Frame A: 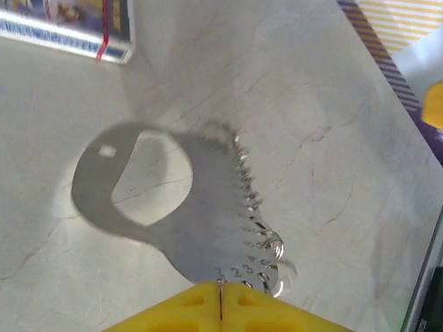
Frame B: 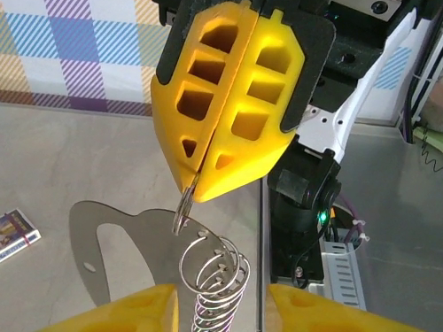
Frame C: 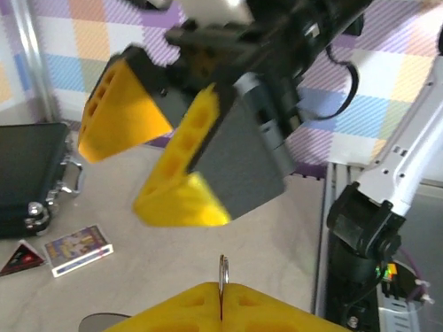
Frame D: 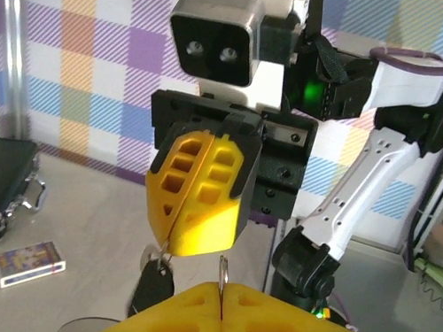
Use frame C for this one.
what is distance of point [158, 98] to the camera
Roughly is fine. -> 23 centimetres.
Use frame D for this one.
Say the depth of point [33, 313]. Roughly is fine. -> 46 centimetres.
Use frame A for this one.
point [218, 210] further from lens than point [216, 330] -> Yes.
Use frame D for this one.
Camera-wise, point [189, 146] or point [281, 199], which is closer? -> Point [189, 146].
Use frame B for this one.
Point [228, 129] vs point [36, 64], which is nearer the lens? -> Point [228, 129].
